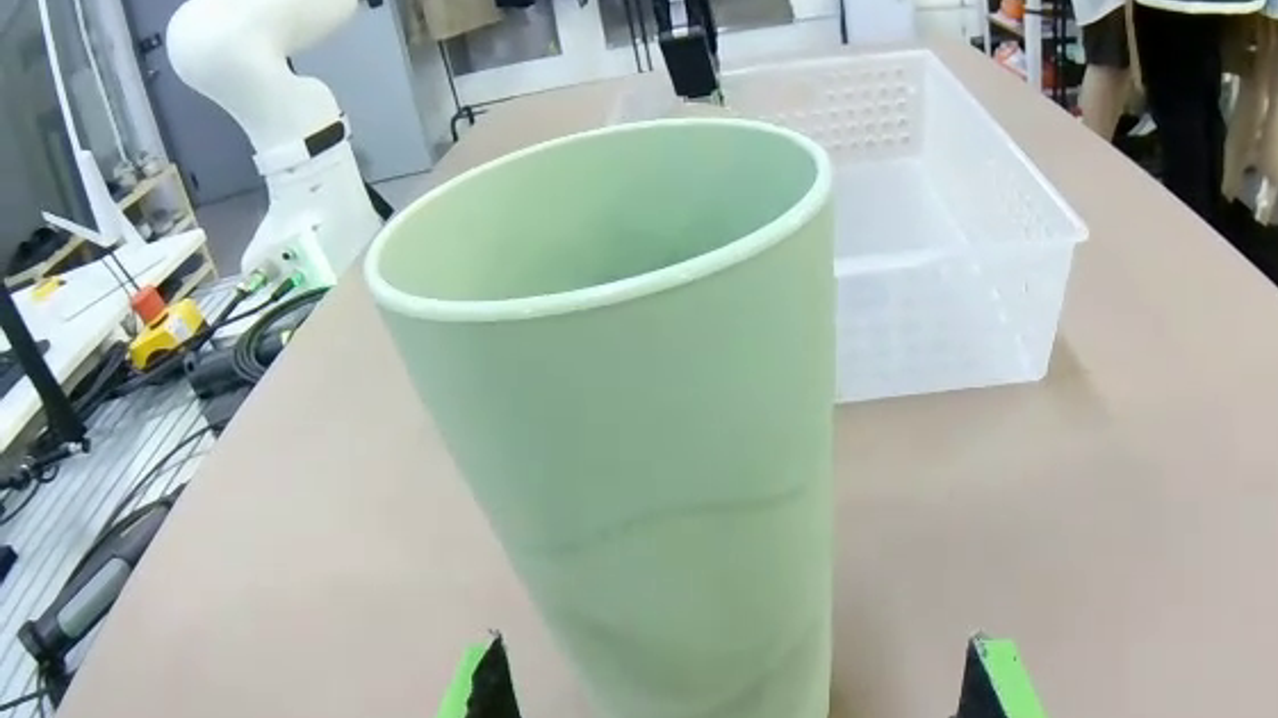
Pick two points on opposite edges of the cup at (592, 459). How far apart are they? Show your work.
True span ≈ 7.0 cm
Edge pixels: (454, 459), (830, 459)
Span in pixels = 830 - 454 = 376 px
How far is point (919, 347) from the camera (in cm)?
32.8
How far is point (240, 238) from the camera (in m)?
3.661
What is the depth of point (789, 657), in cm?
18.0
